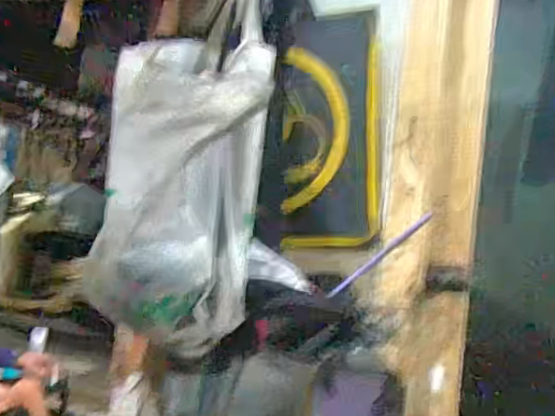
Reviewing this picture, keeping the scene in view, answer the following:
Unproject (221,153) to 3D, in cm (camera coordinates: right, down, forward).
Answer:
(-5.8, -5.6, 60.0)

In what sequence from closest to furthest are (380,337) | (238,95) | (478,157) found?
1. (238,95)
2. (380,337)
3. (478,157)

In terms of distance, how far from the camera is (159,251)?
1.741 ft

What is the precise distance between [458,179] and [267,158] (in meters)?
0.25

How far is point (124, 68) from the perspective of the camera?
555 millimetres

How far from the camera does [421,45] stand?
2.325 feet

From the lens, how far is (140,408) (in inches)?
30.32

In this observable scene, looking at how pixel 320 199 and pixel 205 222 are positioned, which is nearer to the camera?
pixel 205 222

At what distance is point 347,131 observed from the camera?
71.9 centimetres

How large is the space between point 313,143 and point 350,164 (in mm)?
53

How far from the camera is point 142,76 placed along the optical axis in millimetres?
549

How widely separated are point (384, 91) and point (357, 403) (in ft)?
1.24

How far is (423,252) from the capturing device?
27.83 inches

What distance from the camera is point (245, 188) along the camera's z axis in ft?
1.97

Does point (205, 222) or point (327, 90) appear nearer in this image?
point (205, 222)

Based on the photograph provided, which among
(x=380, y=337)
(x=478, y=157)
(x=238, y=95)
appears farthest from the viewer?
(x=478, y=157)

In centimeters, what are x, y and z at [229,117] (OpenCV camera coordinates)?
(-4.3, -8.0, 51.6)

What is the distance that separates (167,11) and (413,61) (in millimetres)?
308

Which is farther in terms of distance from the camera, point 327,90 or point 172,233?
point 327,90

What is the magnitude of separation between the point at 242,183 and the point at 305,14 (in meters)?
0.26

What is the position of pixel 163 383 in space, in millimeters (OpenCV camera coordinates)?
(-123, 190, 606)

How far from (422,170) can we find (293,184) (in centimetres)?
15.4

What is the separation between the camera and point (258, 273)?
0.60 metres
